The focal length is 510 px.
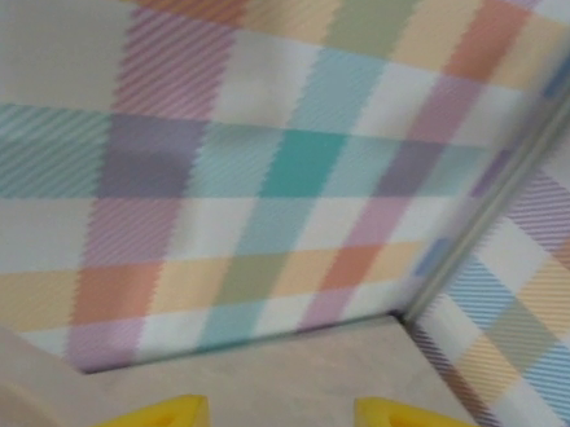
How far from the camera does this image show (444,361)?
896 mm

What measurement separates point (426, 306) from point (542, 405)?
0.790 ft

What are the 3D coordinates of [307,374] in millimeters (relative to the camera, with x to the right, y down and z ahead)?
(32, 231, 722)

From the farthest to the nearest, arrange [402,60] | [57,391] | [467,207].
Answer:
[467,207] → [402,60] → [57,391]

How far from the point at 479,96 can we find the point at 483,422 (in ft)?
1.755

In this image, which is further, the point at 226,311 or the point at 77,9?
the point at 226,311

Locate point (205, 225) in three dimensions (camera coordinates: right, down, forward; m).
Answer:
(-0.086, 0.014, 0.548)

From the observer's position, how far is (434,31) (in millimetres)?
526

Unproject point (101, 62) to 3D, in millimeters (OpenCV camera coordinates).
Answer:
(-137, -113, 380)

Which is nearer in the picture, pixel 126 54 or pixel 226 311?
pixel 126 54

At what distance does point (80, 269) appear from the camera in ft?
1.646

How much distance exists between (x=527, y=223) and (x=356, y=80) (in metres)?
0.419

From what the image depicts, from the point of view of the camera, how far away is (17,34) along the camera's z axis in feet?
1.117

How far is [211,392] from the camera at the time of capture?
0.638 m

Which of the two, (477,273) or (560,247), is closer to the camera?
(560,247)

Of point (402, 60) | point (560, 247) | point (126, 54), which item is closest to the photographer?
point (126, 54)

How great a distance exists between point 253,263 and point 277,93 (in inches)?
9.25

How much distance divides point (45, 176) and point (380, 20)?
1.083 ft

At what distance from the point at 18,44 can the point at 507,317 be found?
758mm

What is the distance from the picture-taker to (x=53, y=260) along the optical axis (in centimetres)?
47.8

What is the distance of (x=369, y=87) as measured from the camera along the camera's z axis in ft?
1.747

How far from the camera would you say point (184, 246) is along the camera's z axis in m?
0.553

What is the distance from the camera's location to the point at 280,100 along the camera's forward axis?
487 millimetres
